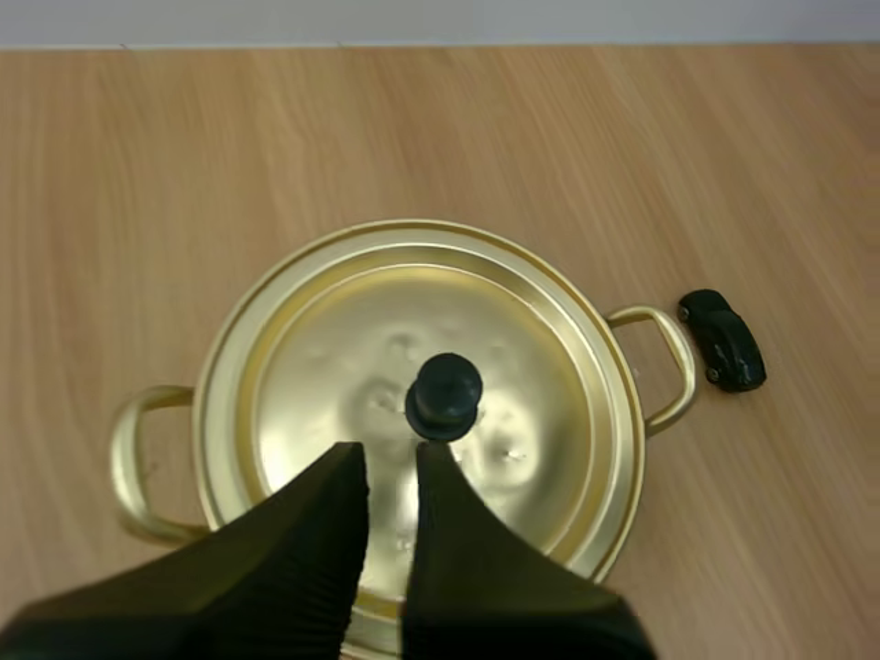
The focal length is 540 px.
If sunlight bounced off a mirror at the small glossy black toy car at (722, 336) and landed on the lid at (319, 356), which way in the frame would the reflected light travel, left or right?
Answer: left
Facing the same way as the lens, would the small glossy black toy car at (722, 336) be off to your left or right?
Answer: right
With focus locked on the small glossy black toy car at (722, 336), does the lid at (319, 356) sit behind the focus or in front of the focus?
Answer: in front of the focus
